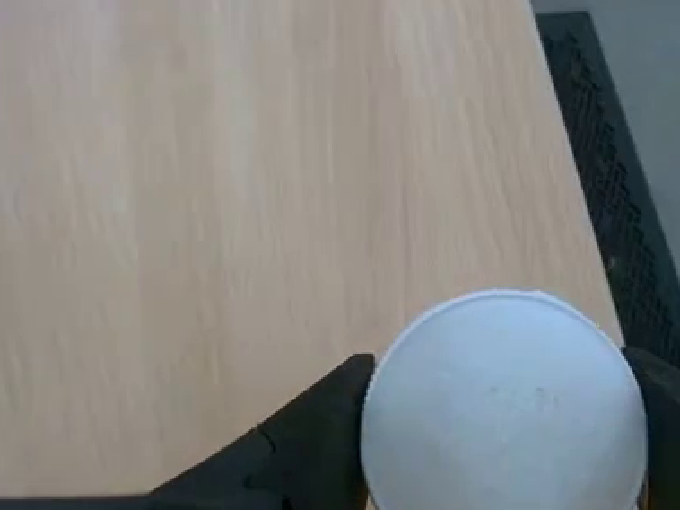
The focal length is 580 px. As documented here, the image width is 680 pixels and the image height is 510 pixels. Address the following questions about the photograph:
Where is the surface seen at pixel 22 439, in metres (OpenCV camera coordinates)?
(-0.078, 0.046, 0.156)

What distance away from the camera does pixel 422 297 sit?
0.170 metres

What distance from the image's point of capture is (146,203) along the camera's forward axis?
0.575 ft

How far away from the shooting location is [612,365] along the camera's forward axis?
0.087 metres

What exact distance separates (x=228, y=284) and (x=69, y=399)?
0.159 ft

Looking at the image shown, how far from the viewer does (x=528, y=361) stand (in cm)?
8.8

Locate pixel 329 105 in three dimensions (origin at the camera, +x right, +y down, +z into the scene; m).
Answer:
(-0.002, -0.046, 0.186)

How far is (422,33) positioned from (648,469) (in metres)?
0.157

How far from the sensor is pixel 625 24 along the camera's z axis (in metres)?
1.281

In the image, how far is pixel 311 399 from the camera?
0.086 metres

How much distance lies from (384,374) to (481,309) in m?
0.019

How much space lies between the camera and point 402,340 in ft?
0.302

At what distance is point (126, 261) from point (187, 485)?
0.383ft

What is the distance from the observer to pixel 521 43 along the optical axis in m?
0.194

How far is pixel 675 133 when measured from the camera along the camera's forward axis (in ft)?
3.931

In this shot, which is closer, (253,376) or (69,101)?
(253,376)

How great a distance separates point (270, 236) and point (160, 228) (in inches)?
1.17

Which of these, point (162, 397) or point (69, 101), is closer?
point (162, 397)

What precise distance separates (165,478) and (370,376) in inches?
3.26

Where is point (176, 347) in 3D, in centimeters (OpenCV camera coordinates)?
(-4.3, 2.5, 16.4)
